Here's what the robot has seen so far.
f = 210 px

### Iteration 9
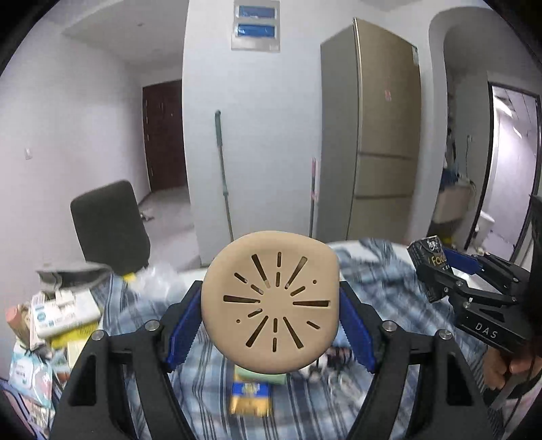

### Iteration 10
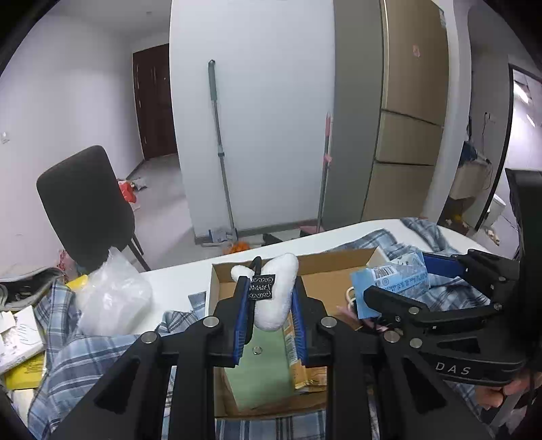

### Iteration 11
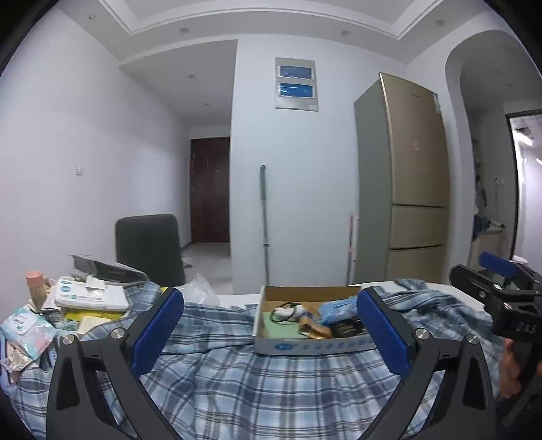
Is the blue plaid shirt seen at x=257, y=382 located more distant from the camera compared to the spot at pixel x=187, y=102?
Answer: No.
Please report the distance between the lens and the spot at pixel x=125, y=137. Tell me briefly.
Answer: Looks like 170.2 cm.
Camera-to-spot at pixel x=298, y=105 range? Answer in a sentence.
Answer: Its depth is about 135.4 cm.
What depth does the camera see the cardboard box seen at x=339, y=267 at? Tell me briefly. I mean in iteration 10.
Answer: 29.3 cm, roughly.
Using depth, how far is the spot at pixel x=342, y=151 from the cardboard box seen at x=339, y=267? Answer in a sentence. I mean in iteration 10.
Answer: I get 104.3 cm.
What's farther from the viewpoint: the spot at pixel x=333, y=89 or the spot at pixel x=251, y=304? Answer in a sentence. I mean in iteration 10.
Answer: The spot at pixel x=333, y=89 is further away.
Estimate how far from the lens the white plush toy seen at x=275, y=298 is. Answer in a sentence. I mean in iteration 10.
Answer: I'd say 10.4 cm.
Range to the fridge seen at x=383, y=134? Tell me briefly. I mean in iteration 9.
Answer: About 94.1 cm from the camera.
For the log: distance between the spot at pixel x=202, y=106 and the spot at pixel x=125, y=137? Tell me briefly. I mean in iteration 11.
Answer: Estimated: 160.6 cm.
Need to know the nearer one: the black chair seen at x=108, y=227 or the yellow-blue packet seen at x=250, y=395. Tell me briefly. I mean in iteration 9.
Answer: Should be the yellow-blue packet.
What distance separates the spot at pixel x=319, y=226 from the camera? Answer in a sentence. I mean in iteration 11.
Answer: I'd estimate 149.3 cm.
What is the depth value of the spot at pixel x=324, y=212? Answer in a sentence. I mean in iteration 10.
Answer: It's about 156.1 cm away.
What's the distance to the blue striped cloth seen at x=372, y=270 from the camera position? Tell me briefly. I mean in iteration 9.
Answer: Estimated at 44.9 cm.
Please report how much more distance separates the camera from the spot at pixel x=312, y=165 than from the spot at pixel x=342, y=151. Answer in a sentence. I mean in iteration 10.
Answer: That's about 18.4 cm.
